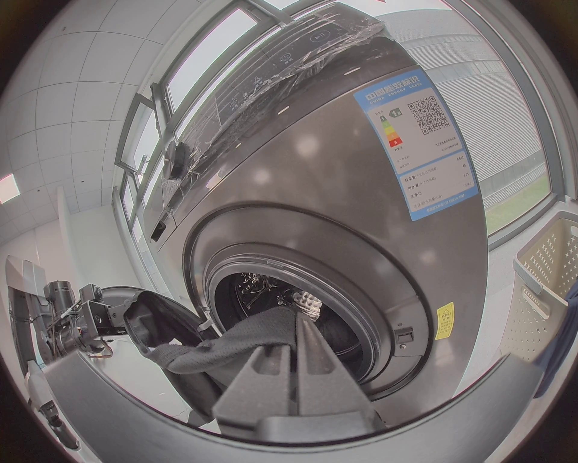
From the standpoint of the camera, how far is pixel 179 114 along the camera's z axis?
110.4 centimetres

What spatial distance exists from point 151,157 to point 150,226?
185.9 cm

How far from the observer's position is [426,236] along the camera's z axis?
0.335 feet

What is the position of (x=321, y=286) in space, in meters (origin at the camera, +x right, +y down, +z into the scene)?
(0.035, 0.062, 0.163)

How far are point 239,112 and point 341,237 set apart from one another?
0.160 meters

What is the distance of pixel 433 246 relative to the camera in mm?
101

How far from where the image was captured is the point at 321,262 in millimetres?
160

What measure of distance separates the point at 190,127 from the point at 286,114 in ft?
0.515

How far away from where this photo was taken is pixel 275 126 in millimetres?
127

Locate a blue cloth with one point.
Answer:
(565, 325)

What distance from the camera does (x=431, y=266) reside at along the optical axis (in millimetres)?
104

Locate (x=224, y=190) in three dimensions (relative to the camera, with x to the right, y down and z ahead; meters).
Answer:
(-0.077, -0.047, 0.174)

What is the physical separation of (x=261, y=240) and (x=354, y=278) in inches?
4.42

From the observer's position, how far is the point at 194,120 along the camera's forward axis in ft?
0.562

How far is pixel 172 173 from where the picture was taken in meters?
0.183

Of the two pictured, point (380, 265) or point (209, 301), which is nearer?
point (380, 265)

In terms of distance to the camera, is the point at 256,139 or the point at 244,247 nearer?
the point at 256,139

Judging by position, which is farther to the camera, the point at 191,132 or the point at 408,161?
the point at 191,132
